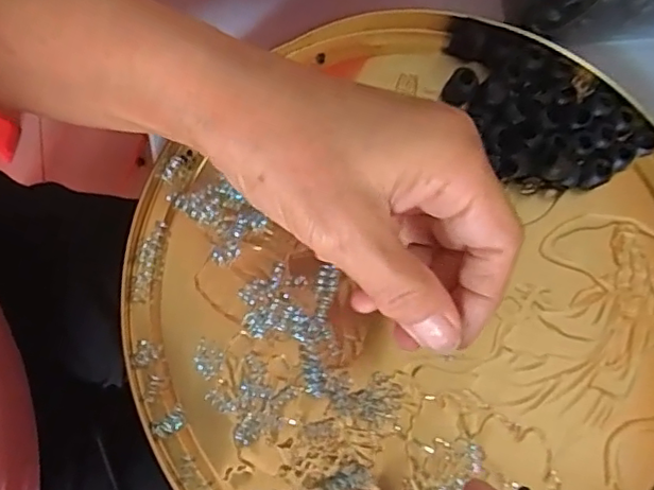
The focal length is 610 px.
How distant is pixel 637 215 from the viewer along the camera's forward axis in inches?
13.58

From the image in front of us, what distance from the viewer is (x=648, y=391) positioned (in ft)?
1.039

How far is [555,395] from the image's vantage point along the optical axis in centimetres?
30.7

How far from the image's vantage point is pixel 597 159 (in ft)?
1.094

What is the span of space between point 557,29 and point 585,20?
0.013 m

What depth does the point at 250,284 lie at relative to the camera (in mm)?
288

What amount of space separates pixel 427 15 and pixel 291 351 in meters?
0.189

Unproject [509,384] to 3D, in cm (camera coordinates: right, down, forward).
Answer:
(8.8, 6.9, 30.4)

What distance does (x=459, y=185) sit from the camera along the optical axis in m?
0.209

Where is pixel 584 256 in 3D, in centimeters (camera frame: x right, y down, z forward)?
(13.1, 0.7, 33.1)

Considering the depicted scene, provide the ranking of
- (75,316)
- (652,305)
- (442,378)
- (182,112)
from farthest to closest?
(75,316) → (652,305) → (442,378) → (182,112)

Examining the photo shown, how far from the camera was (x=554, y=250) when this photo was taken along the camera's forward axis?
1.077 feet

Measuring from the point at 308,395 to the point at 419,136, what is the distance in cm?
13.5

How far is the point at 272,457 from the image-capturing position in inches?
10.68

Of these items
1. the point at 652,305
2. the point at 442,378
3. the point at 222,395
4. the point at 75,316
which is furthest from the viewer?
the point at 75,316

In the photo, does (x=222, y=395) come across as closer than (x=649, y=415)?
Yes

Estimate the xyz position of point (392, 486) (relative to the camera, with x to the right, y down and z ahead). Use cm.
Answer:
(3.0, 11.3, 27.8)

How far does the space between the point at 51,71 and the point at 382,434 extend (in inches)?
8.41

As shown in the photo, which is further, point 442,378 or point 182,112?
point 442,378

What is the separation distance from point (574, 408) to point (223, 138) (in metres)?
0.219

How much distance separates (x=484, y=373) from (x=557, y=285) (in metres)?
0.061

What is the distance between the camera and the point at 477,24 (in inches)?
13.46

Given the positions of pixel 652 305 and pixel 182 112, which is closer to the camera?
pixel 182 112
